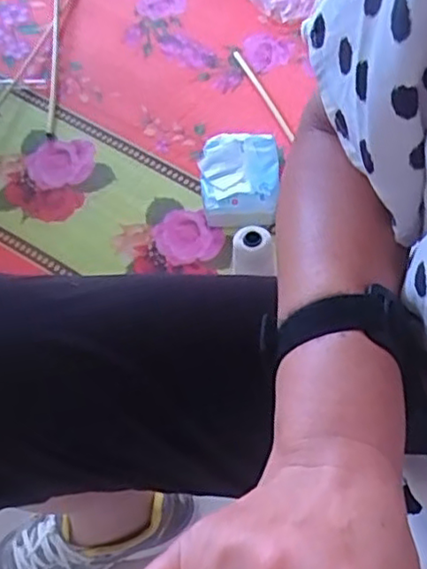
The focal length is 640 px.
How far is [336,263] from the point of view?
1.031 ft

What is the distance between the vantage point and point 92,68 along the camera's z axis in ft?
3.643

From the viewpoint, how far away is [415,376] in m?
0.326

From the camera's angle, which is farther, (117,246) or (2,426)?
(117,246)

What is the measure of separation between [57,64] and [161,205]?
336 millimetres

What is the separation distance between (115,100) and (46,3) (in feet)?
0.895

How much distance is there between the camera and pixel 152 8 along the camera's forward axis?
3.954 feet

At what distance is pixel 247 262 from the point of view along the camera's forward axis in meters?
0.789

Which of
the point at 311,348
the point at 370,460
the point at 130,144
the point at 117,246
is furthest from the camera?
the point at 130,144

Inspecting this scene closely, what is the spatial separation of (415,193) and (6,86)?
0.927 metres

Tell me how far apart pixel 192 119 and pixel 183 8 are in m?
0.284

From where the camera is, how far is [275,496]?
22.9cm

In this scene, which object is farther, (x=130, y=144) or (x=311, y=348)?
(x=130, y=144)

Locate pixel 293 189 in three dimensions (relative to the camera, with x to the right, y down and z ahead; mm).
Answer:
(46, -53, 369)

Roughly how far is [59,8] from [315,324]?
1.053 meters

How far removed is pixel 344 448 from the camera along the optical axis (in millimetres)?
247

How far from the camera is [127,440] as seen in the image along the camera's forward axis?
0.363 metres

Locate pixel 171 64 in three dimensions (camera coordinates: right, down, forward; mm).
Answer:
(-64, -355, 1111)

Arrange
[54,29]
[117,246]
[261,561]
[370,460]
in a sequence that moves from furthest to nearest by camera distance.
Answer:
[54,29]
[117,246]
[370,460]
[261,561]

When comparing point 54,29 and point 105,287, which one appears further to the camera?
point 54,29

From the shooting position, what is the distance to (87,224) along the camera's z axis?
0.942 m

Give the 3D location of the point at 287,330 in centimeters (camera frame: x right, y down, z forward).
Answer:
(3.6, 2.2, 30.7)

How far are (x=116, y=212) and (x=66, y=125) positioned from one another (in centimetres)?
19.7
